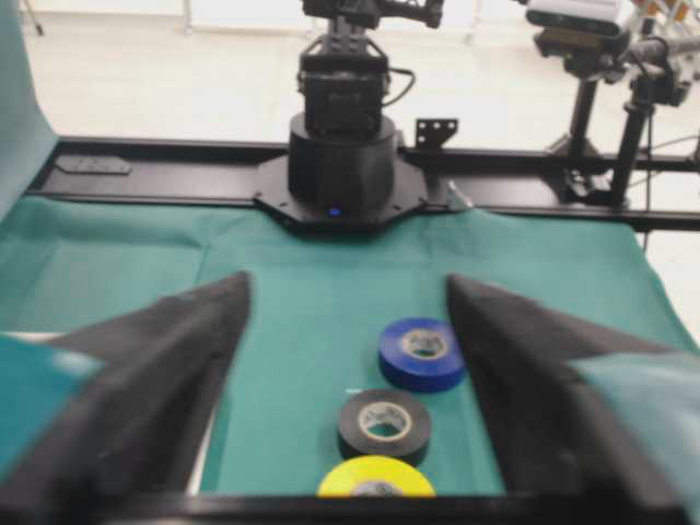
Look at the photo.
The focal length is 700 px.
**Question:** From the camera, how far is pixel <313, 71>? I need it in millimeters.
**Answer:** Estimated at 772 millimeters.

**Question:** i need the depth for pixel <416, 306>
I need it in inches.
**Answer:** Roughly 25.9 inches from the viewpoint.

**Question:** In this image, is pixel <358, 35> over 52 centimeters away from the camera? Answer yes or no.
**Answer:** yes

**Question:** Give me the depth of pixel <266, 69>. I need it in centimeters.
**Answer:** Pixel <266, 69> sits about 343.5 centimeters away.

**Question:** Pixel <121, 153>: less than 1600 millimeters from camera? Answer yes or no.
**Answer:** yes

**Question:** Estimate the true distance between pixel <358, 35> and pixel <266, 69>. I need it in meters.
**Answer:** Estimated: 2.766 meters.

